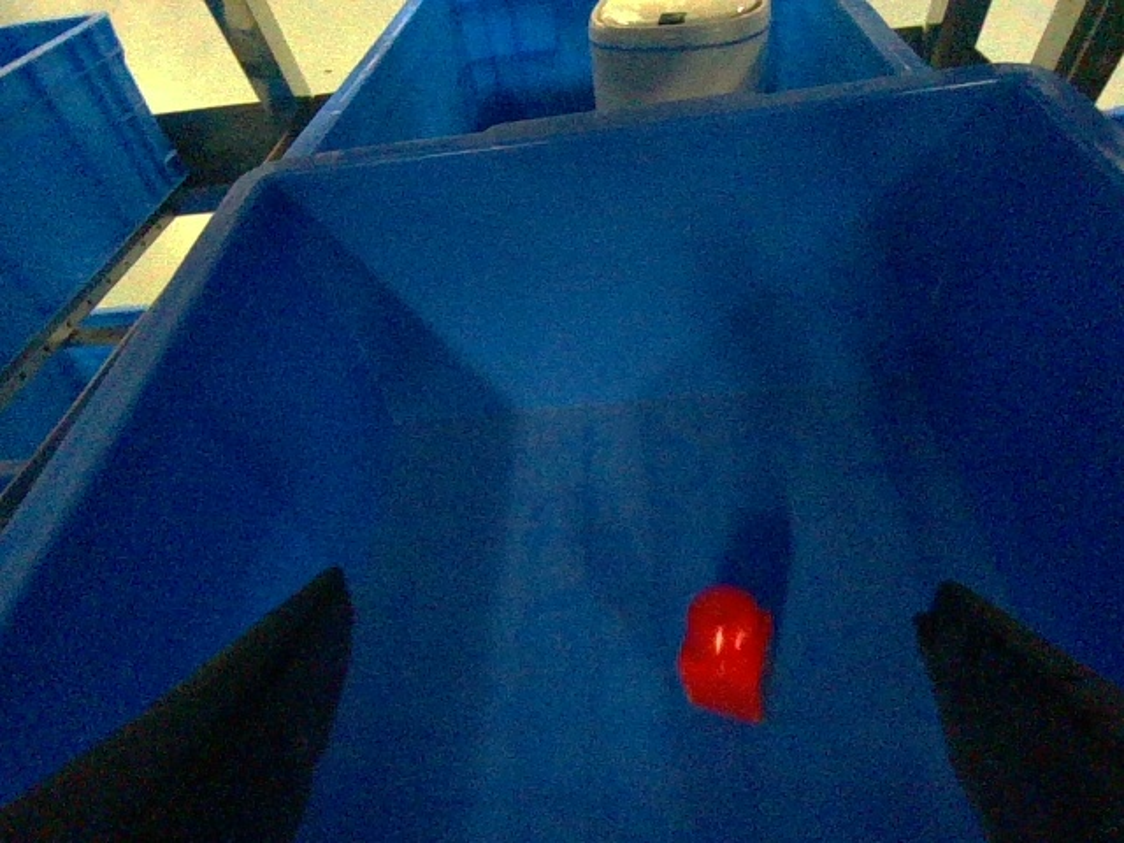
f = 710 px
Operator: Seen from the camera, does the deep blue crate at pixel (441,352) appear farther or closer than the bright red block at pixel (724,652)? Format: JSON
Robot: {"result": "farther"}
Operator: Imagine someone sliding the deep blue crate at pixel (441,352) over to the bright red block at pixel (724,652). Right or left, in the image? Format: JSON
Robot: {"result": "right"}
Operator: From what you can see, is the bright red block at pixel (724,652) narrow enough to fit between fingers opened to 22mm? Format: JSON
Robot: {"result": false}
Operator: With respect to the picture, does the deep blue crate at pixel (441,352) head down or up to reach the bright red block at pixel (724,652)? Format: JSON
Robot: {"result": "down"}
